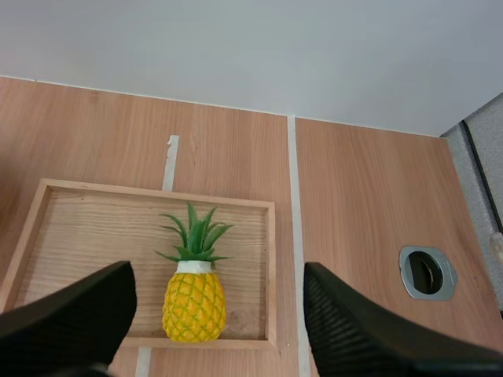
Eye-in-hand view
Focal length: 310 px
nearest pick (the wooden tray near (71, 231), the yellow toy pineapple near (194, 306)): the yellow toy pineapple
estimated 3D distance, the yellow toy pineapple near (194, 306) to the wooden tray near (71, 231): 16.6 cm
